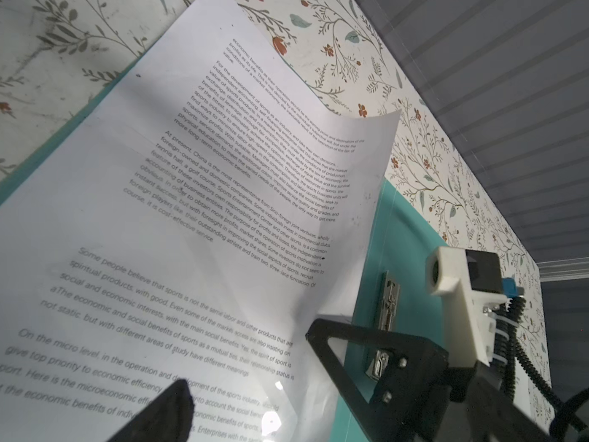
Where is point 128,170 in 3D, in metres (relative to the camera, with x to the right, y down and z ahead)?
(-0.094, -0.027, 0.178)

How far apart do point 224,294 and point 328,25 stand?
0.302 metres

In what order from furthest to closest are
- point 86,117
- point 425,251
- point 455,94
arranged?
point 455,94
point 425,251
point 86,117

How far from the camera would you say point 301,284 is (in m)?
0.229

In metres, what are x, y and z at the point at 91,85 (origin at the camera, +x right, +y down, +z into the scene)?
(-0.112, -0.070, 0.177)

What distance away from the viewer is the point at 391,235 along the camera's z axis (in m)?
0.316

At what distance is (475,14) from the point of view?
1.243 ft

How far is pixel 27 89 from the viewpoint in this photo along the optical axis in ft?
0.527

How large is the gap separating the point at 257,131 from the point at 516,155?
21.39 inches

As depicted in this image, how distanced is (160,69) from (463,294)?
0.810ft

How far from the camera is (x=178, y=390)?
90 mm

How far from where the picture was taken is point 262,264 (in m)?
0.213

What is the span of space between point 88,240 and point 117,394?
0.074 meters

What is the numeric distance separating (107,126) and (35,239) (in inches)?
2.63

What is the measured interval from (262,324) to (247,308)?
16 millimetres

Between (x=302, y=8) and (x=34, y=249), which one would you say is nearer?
(x=34, y=249)

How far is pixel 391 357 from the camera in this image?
0.182 meters

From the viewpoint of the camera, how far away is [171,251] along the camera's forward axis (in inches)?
7.09

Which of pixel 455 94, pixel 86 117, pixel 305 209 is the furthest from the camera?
pixel 455 94

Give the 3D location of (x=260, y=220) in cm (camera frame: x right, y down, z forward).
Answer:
(-2.4, 0.0, 22.0)

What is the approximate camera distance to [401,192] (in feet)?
1.156

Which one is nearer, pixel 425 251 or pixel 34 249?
pixel 34 249

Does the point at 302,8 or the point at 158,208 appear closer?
the point at 158,208
